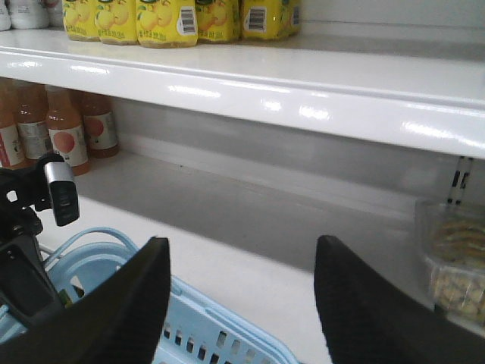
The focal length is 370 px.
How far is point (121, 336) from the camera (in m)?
0.07
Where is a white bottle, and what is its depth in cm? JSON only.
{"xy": [29, 14], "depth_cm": 64.3}
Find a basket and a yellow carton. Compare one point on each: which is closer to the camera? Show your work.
Basket: at (202, 333), depth ~ 35.8 cm
Yellow carton: at (165, 22), depth ~ 40.4 cm
Depths: 35.8 < 40.4
Closer to the camera: basket
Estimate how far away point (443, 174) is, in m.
0.58
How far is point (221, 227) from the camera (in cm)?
63.4
